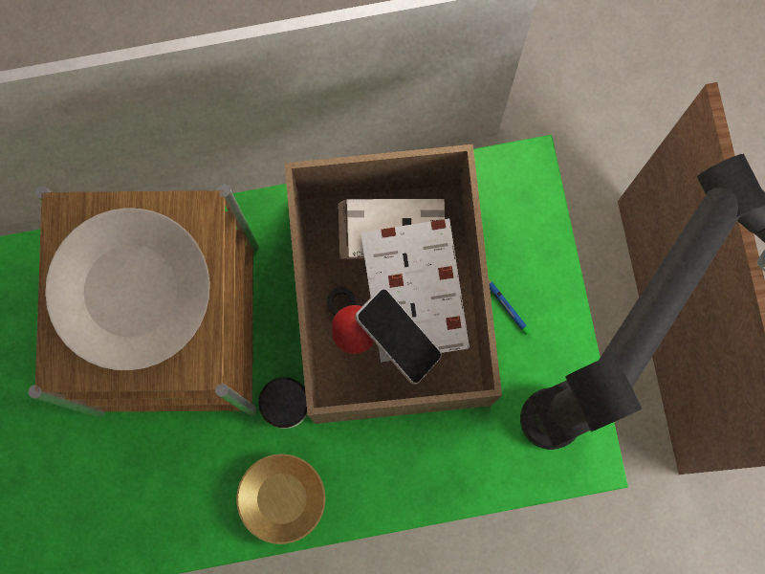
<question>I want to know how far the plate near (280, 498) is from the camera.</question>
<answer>~2.20 meters</answer>
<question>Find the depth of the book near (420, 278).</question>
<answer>~2.10 meters</answer>
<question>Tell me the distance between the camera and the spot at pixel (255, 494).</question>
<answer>~2.20 meters</answer>
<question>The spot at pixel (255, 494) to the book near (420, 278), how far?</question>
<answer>~0.47 meters</answer>
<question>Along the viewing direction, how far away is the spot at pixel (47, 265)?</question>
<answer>~1.85 meters</answer>
